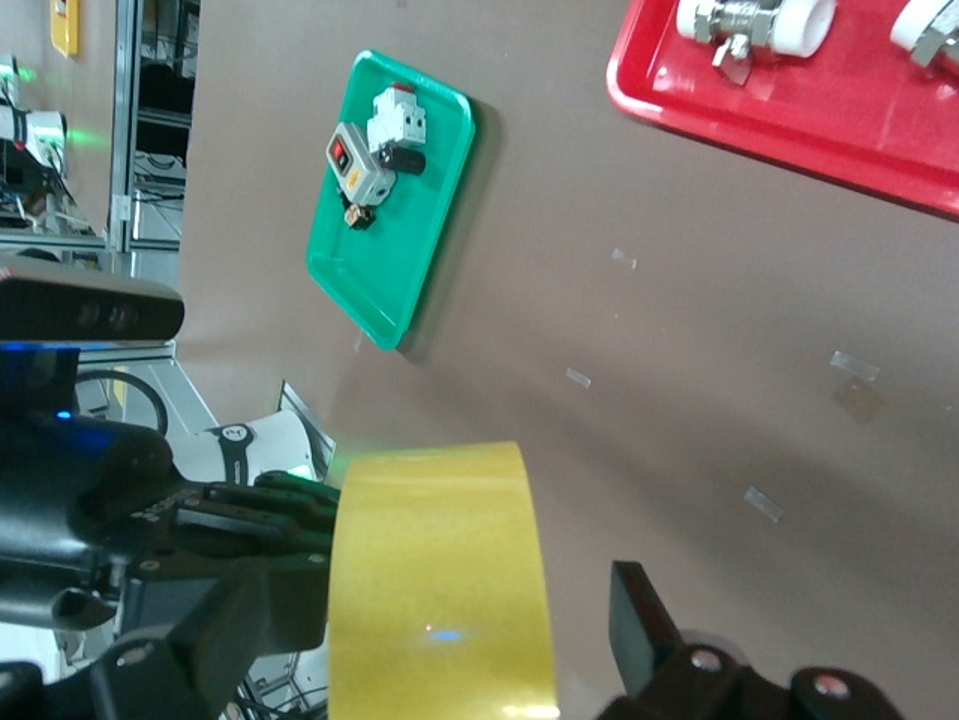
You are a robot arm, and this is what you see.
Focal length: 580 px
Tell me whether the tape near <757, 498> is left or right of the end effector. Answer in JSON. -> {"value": "right"}
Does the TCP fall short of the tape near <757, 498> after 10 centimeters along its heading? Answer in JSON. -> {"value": true}
